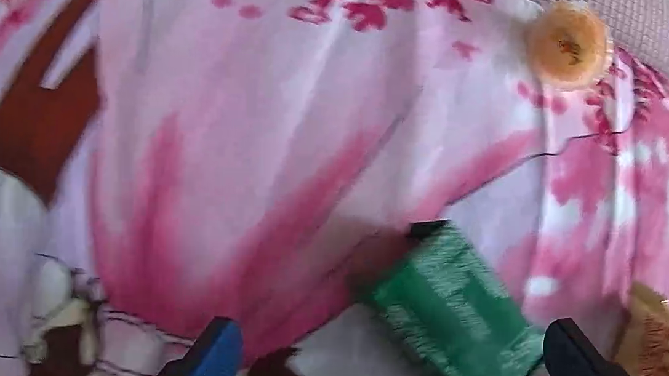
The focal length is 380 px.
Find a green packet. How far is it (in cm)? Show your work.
Pixel: (454, 322)
Edges: (411, 358), (498, 280)
Apparent size = √((498 - 411)² + (358 - 280)²) = 117 px
Physical size ≈ 4.2 cm
Distance from the camera = focal length · physical size / apparent size = 380 · 4.2 / 117 = 13.6 cm
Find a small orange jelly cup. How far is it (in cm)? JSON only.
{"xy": [568, 45], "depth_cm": 16.1}
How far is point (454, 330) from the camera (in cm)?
12.5
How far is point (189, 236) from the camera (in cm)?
13.0
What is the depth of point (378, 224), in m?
0.147
